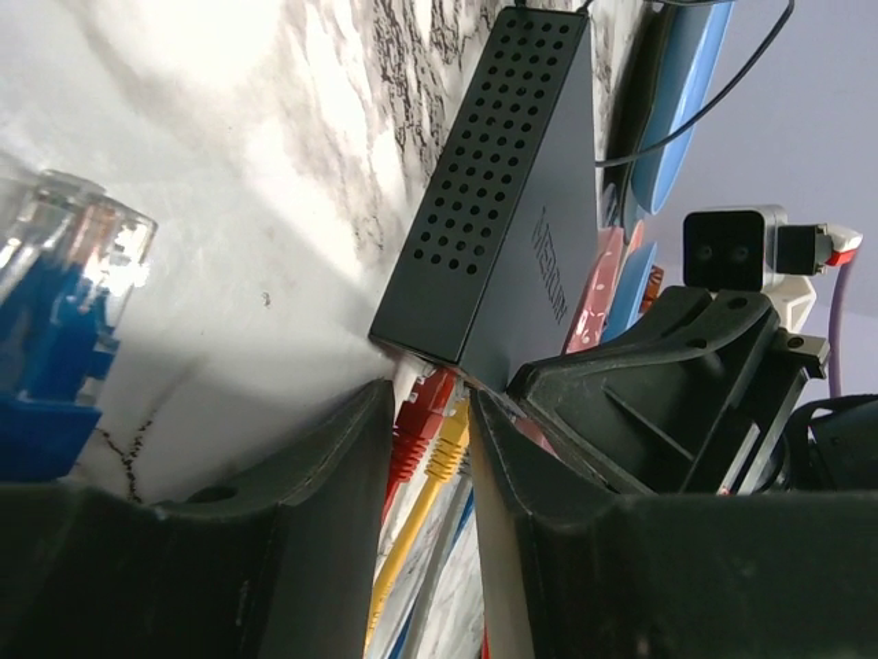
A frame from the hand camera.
In this picture, the loose blue plug @ 55,316 is left of the gripper or right?
A: right
B: left
Answer: B
Relative distance to fingertips: is the red plug @ 428,398 or the yellow plug @ 449,451 closer?
A: the red plug
B: the yellow plug
Answer: A
